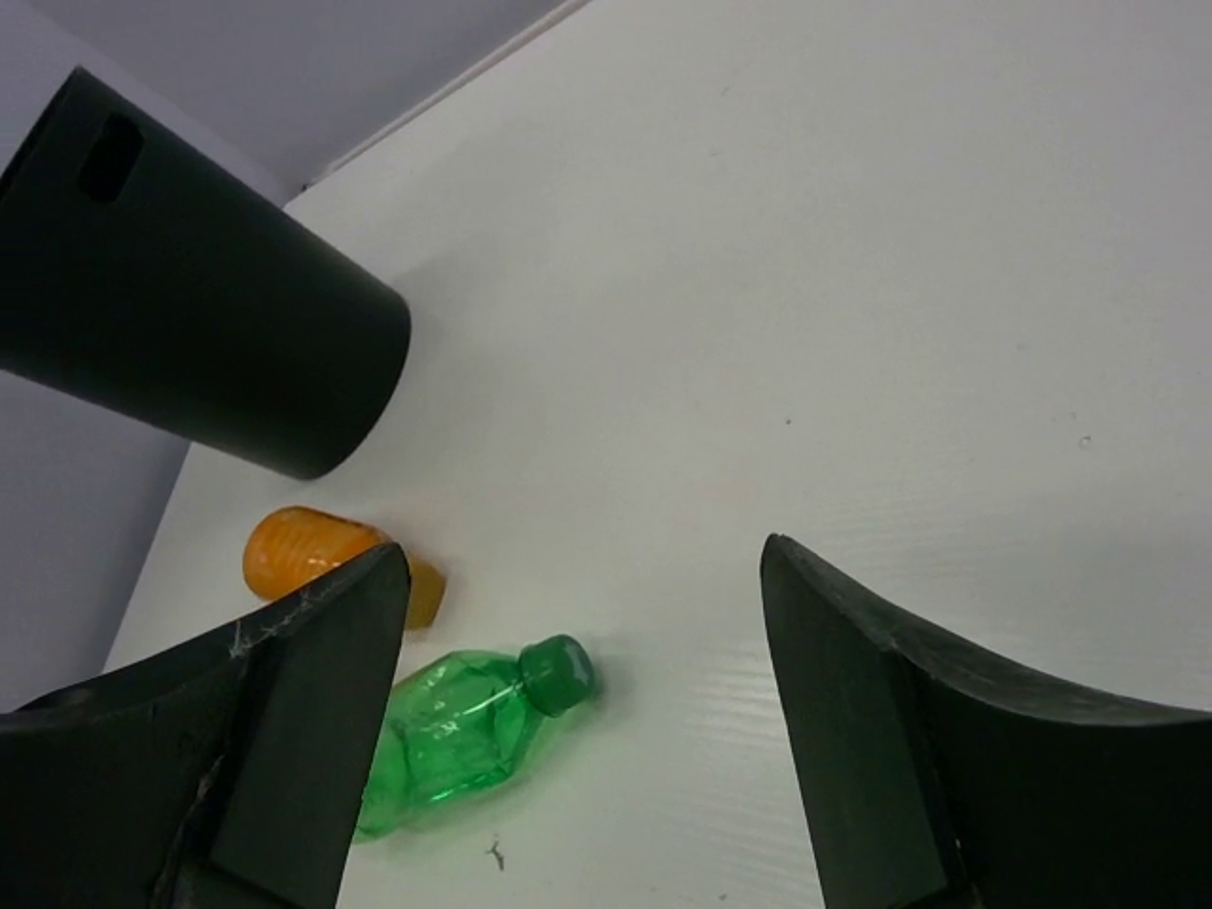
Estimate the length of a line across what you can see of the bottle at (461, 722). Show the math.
True span ≈ 5.9 cm
Edges: (435, 662), (490, 787)
Span in pixels = √((490 − 435)² + (787 − 662)²) = 137 px
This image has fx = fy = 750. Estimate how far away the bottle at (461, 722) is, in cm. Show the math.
Distance = focal length × true span / span in pixels = 750 × 5.9 / 137 = 32.3 cm
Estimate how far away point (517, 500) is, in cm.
42.0
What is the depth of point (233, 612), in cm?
58.4
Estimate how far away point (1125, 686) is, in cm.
21.6
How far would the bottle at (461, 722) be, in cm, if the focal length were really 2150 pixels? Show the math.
Distance = focal length × true span / span in pixels = 2150 × 5.9 / 137 = 92.6 cm
